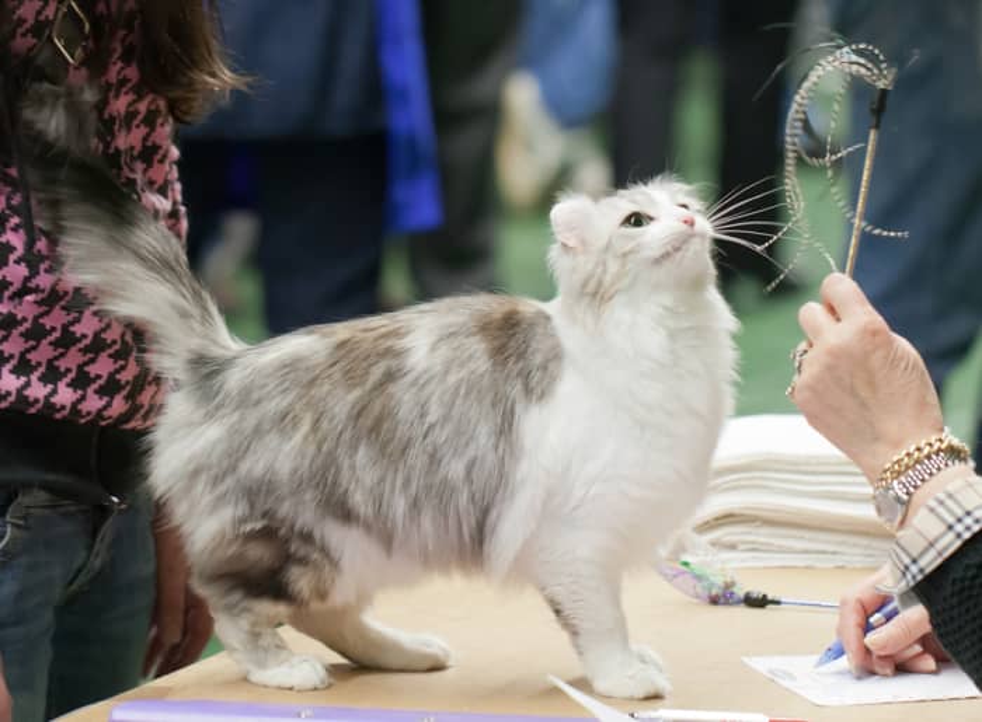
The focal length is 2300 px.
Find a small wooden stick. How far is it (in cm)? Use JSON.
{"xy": [866, 177], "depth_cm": 151.8}
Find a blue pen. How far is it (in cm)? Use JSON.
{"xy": [870, 625], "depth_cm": 154.6}
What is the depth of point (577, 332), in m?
1.52
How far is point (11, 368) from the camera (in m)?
1.51
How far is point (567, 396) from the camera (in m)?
1.50
